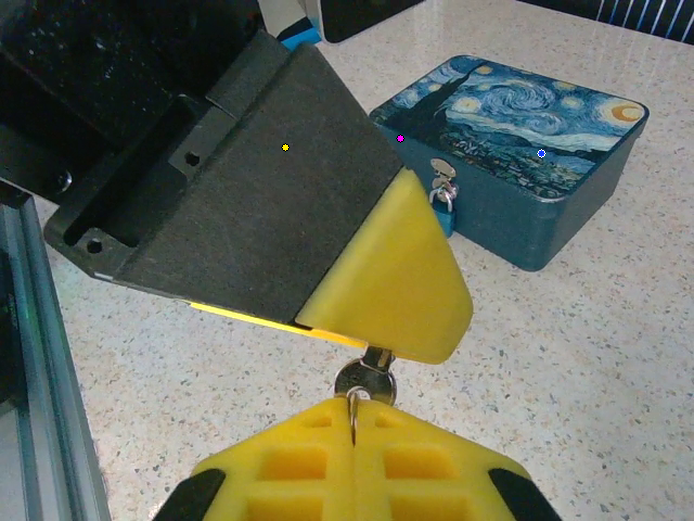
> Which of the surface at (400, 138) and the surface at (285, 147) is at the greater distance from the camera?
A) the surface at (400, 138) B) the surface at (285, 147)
A
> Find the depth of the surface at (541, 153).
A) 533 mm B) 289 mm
B
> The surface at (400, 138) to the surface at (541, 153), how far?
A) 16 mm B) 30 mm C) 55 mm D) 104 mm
D
